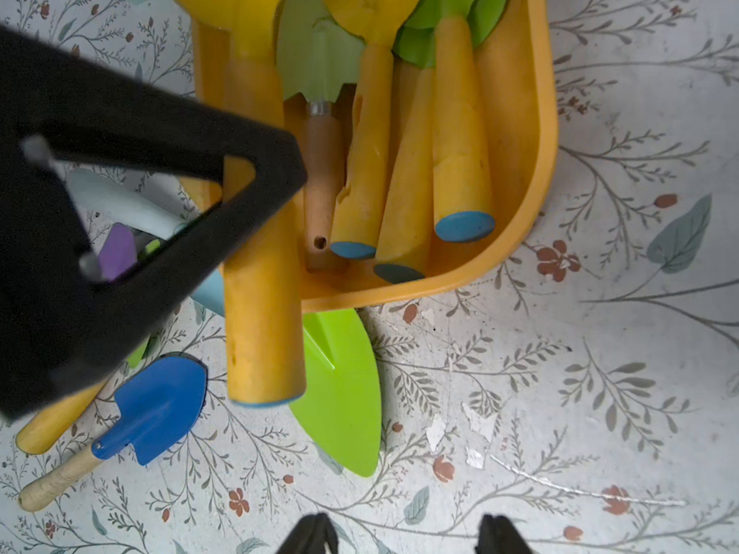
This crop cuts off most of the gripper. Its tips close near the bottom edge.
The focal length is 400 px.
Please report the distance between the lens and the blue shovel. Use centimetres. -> 30.2
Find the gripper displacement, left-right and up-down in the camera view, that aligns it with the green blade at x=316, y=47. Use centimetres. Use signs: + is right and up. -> -5.5, +11.3
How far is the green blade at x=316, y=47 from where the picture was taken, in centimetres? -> 23.0
